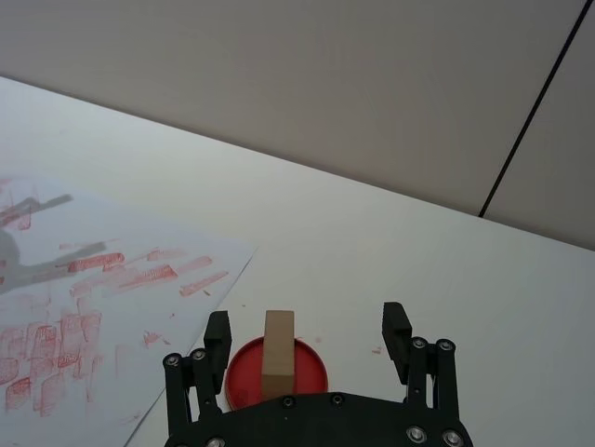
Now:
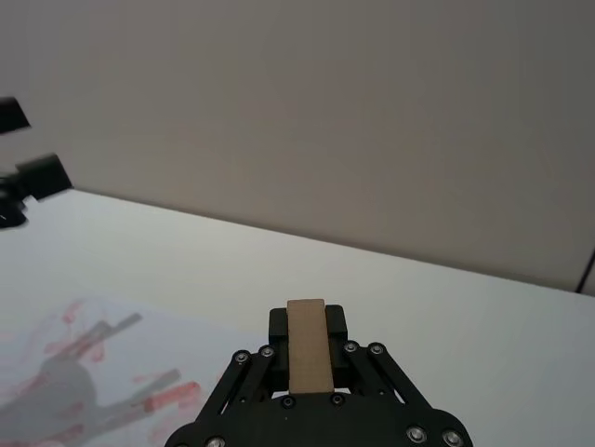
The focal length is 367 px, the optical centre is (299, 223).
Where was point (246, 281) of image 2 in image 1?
[181, 178]
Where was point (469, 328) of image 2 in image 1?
[378, 233]
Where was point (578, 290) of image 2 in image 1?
[481, 214]
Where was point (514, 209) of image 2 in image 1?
[434, 135]
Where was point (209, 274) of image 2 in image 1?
[145, 168]
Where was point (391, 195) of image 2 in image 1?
[328, 112]
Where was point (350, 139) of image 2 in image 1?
[294, 50]
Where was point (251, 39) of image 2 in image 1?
out of view
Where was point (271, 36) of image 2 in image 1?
out of view
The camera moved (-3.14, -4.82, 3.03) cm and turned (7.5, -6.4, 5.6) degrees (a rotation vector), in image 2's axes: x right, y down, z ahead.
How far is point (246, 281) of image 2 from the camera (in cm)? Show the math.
Match in image 1: (181, 178)
Lens distortion: small
With the camera's turn undone = (181, 178) rotated by (-7.5, 6.4, -5.6) degrees = (224, 236)
Parallax in y = 236 − 281 = -45 px
Pixels from centre = 236 − 223 = 13 px
Depth = (focal length × move down − pixels from centre × move ahead) ÷ parallax = (367 × (-4.82) − 13 × 3.03) ÷ (-45) = (-1768.94 − 39.39) ÷ (-45) = -1808.33 ÷ (-45) = 40.2 cm
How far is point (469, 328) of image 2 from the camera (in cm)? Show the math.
Match in image 1: (378, 233)
Lens distortion: small
With the camera's turn undone = (378, 233) rotated by (-7.5, 6.4, -5.6) degrees = (426, 272)
Parallax in y = 272 − 328 = -56 px
Pixels from centre = 272 − 223 = 49 px
Depth = (focal length × move down − pixels from centre × move ahead) ÷ parallax = (367 × (-4.82) − 49 × 3.03) ÷ (-56) = (-1768.94 − 148.47) ÷ (-56) = -1917.41 ÷ (-56) = 34.2 cm
